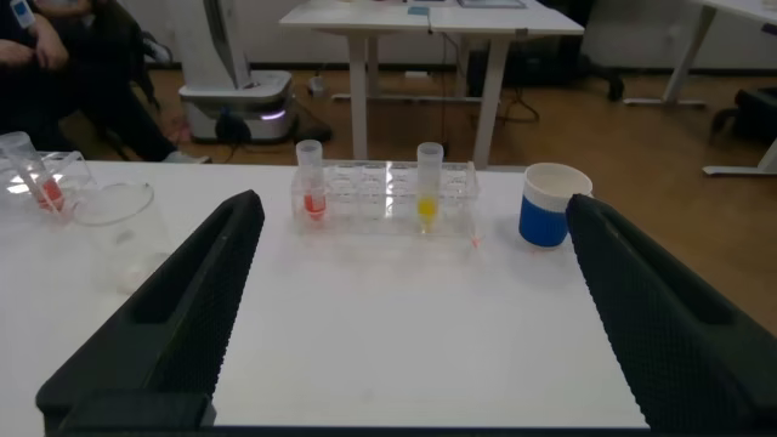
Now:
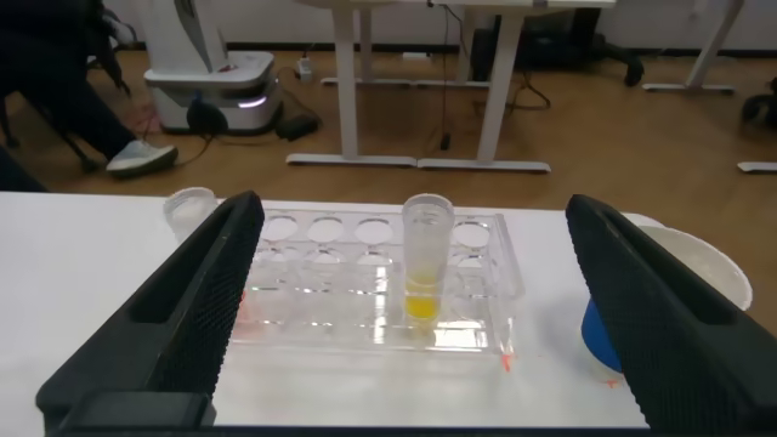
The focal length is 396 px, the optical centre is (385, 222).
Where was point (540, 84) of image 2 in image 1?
[531, 99]
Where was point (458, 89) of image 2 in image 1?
[455, 104]
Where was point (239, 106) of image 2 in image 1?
[262, 118]
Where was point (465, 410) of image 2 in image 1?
[451, 264]
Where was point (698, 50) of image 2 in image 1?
[672, 69]
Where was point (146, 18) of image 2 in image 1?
[184, 43]
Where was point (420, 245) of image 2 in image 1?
[426, 168]
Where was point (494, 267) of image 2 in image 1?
[466, 187]
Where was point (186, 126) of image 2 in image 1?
[214, 137]
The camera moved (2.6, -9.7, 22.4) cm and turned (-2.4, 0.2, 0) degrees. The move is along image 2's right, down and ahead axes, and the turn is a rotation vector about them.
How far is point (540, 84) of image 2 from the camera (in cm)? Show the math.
In image 1: (531, 99)
Lens distortion: small
Corrected for the turn = (531, 99) rotated by (2.4, -0.2, 0) degrees = (531, 81)
Parallax in x = 531 − 540 = -9 px, too small to triangulate
Estimated depth ≈ 252.1 cm
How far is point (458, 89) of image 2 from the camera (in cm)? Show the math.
In image 1: (455, 104)
Lens distortion: small
Corrected for the turn = (455, 104) rotated by (2.4, -0.2, 0) degrees = (455, 86)
Parallax in x = 455 − 458 = -3 px, too small to triangulate
Estimated depth ≈ 245.7 cm
